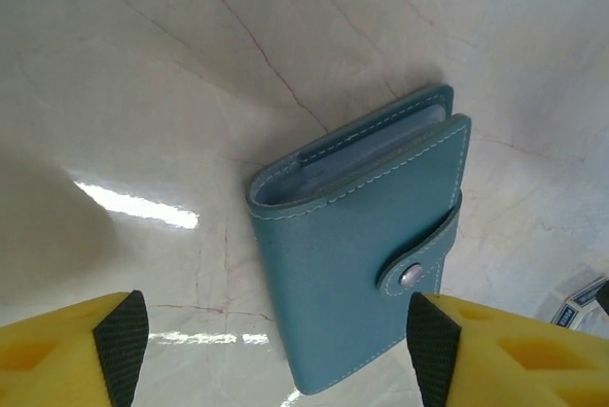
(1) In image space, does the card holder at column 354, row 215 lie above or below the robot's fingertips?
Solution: The card holder at column 354, row 215 appears above the robot's fingertips in the image.
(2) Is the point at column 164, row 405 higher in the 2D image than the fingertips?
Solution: No.
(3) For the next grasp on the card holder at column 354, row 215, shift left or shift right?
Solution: Easy: right.
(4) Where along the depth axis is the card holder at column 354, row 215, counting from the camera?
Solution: The card holder at column 354, row 215 sits about 113mm away.
